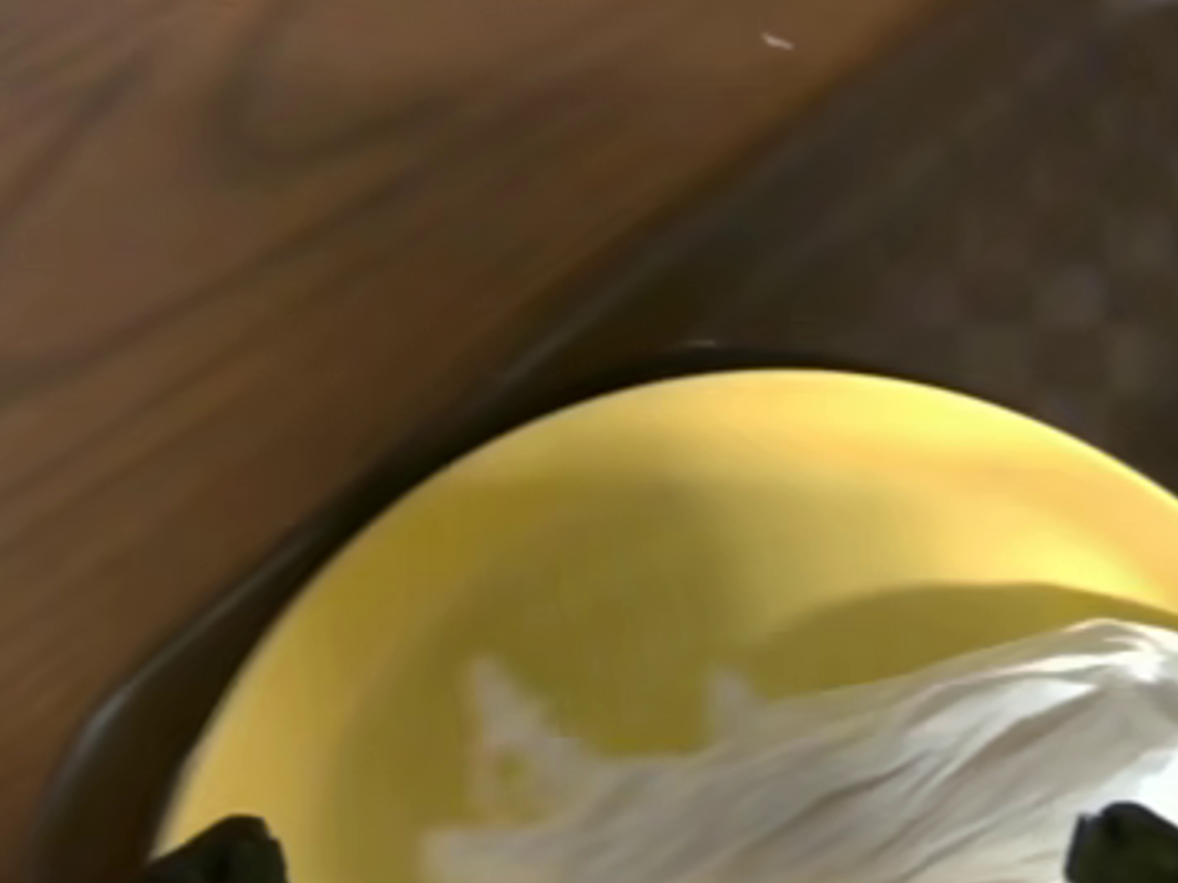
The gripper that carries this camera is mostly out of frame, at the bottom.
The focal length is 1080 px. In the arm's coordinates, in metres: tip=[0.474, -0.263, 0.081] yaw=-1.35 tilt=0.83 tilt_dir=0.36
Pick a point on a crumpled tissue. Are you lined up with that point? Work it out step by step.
Crumpled tissue: at (931, 818)
Where the gripper would land, going straight down: (723, 878)
Gap right in the image ≈ 0.028 m
Gap up in the image ≈ 0.008 m
Image right, in the arm's axes = (cos(yaw), sin(yaw)) = (cos(-1.35), sin(-1.35)) = (0.219, -0.976)
Image up, in the arm's axes = (-sin(yaw), cos(yaw)) = (0.976, 0.219)
Move = gap right * image right + gap up * image up = 0.028 * (0.219, -0.976) + 0.008 * (0.976, 0.219) = (0.014, -0.026) m
Goal = tip + move = (0.474, -0.263) + (0.014, -0.026) = (0.488, -0.289) m
Distance to move = sqrt(0.014^2 + (-0.026)^2) = 0.030 m
Lined up (within 0.02 m)? 0.030 >= 0.02, so no
